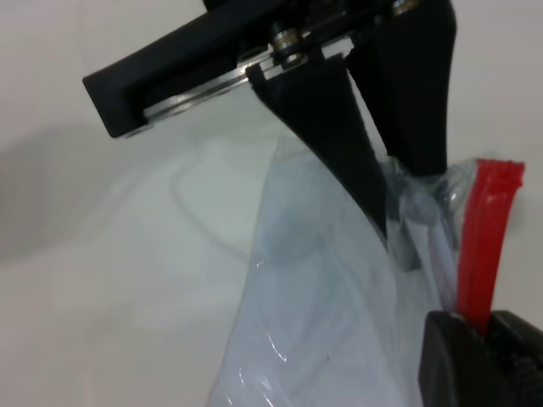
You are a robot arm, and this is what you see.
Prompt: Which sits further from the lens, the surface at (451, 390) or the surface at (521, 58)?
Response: The surface at (521, 58) lies farther out.

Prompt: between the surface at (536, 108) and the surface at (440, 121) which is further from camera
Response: It would be the surface at (536, 108).

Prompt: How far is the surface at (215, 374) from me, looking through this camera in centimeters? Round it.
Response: It's 32 centimetres away.

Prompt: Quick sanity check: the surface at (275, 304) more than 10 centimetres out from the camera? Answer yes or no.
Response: Yes.

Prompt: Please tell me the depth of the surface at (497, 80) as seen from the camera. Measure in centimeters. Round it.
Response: 34 centimetres, roughly.

